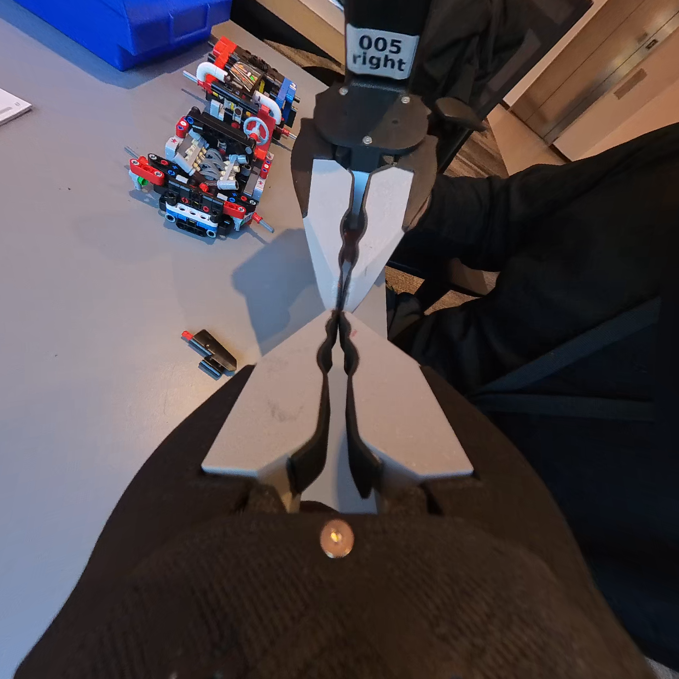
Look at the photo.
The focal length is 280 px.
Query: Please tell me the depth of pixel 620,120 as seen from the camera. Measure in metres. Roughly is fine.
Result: 4.43 m.
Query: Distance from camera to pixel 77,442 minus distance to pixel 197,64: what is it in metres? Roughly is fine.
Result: -0.19 m.
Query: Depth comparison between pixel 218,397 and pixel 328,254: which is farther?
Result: Pixel 328,254.
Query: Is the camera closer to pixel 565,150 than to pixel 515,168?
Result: Nope.
